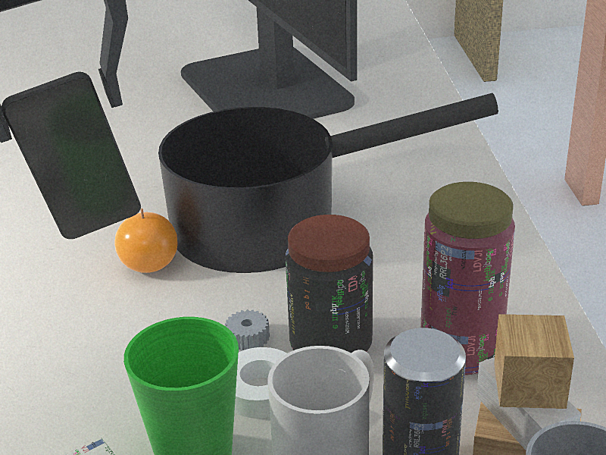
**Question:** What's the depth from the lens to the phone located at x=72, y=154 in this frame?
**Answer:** 766mm

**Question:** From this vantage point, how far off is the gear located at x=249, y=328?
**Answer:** 863mm

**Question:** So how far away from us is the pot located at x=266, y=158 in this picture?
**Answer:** 1077mm

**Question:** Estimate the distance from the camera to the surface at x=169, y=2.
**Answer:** 1597mm

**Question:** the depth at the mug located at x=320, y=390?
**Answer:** 723mm

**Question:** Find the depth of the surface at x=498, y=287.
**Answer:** 780mm

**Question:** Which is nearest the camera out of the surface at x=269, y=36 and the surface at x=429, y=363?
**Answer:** The surface at x=429, y=363

